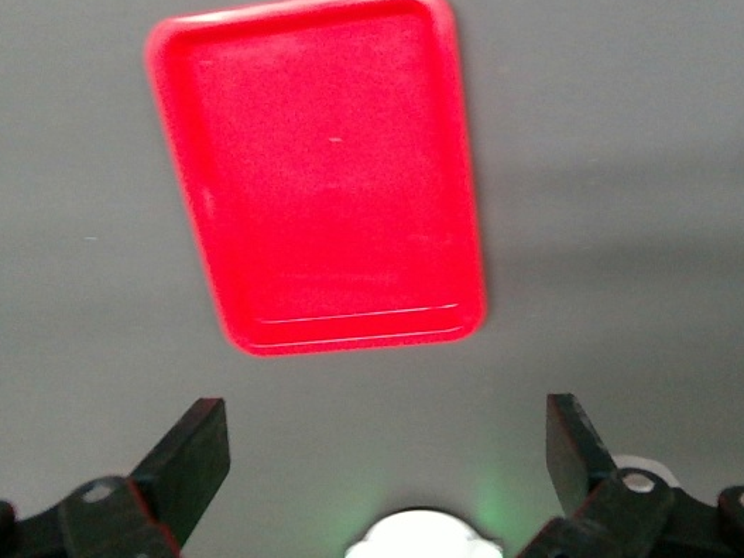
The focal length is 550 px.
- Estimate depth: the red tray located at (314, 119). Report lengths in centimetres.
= 50.7
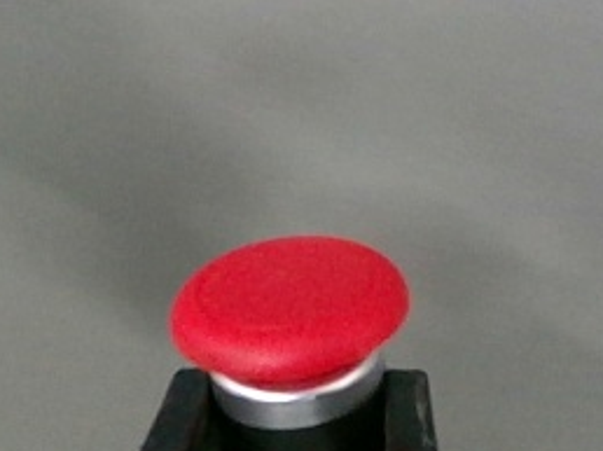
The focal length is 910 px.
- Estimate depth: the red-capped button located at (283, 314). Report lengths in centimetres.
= 14.1
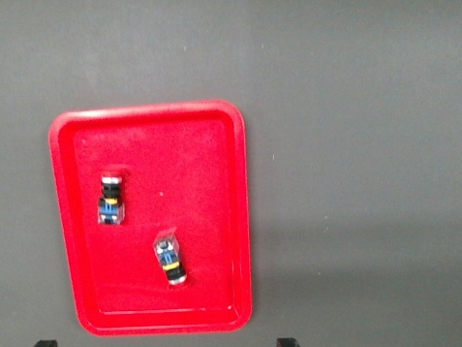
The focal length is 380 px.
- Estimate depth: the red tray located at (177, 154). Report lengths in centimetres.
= 53.4
